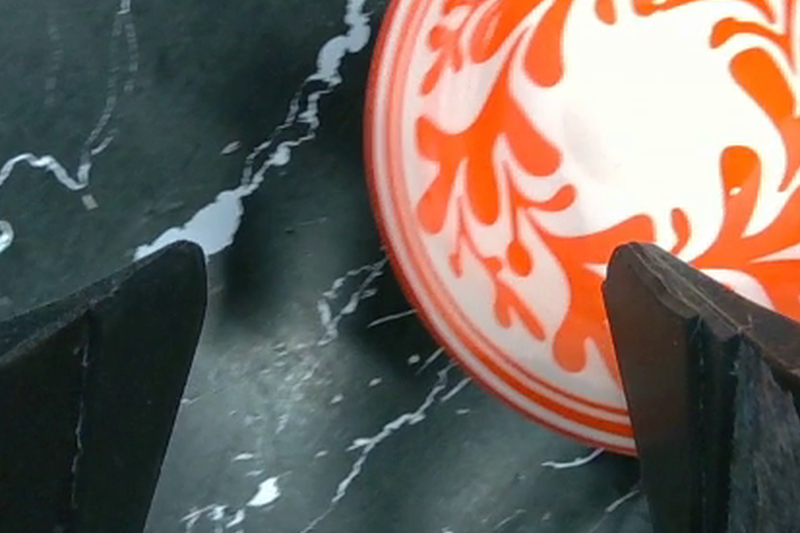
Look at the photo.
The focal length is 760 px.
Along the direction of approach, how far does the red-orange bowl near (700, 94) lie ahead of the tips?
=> 37 mm
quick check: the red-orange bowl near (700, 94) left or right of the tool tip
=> right
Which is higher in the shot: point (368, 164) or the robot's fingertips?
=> point (368, 164)
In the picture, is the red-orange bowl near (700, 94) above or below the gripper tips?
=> above
